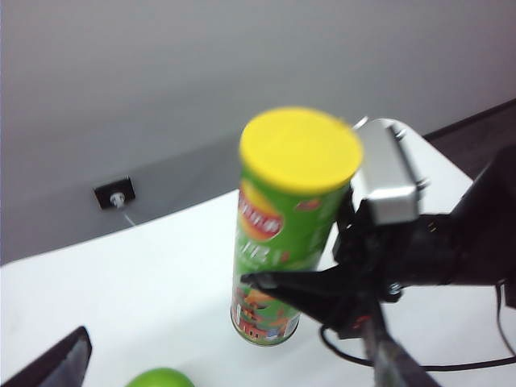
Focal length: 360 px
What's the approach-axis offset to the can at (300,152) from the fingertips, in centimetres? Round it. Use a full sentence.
The approach depth from the fingertips to the can at (300,152) is about 13 centimetres.
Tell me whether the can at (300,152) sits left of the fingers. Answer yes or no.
no
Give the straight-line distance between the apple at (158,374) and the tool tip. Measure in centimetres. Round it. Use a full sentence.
From the end effector fingertips to the apple at (158,374) it is 29 centimetres.
